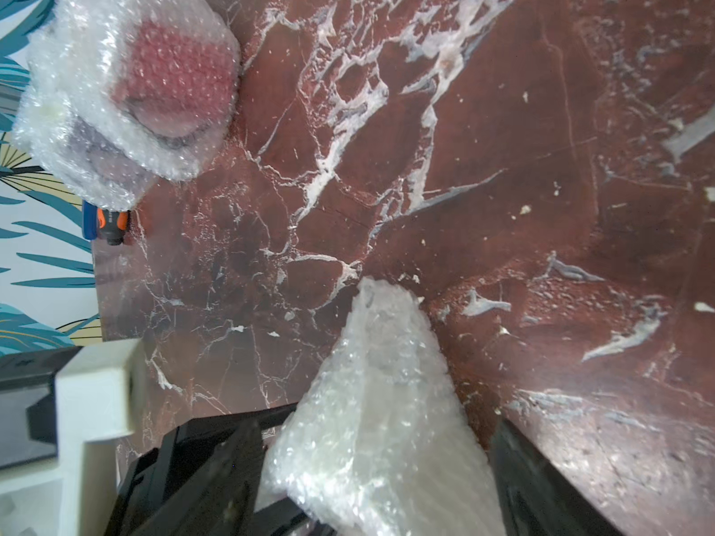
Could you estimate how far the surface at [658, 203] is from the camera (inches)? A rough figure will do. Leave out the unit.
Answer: 5
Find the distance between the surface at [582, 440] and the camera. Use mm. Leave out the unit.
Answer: 138
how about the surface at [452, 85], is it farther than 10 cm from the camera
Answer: Yes.
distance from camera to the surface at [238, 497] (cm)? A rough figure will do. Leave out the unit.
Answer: 8
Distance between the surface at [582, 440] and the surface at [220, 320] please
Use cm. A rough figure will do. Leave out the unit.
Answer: 31
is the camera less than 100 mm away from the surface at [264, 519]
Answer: No.
